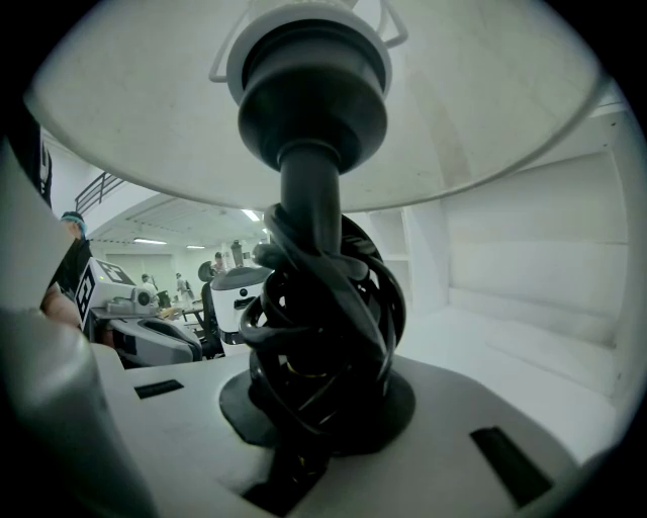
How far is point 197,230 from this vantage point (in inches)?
120.79

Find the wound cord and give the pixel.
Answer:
(329, 325)

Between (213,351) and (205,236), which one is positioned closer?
(213,351)

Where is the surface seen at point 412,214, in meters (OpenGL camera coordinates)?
(0.334, 0.166, -0.518)

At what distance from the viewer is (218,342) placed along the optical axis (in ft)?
3.537

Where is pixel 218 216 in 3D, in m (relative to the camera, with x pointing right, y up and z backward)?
(-2.413, 0.986, -3.029)

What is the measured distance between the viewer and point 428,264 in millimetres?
544

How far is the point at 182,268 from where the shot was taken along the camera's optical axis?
287.5 cm

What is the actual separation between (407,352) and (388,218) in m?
0.664

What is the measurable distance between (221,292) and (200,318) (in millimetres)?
922

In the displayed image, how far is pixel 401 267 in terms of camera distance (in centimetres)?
82.6

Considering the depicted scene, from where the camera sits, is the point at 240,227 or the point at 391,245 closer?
the point at 391,245

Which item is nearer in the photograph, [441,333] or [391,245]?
[441,333]

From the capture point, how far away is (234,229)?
3.347 metres

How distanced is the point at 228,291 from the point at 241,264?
0.981 ft

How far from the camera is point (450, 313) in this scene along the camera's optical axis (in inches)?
20.09

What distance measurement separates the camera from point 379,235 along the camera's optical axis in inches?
30.81

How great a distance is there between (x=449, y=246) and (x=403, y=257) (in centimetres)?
23.8
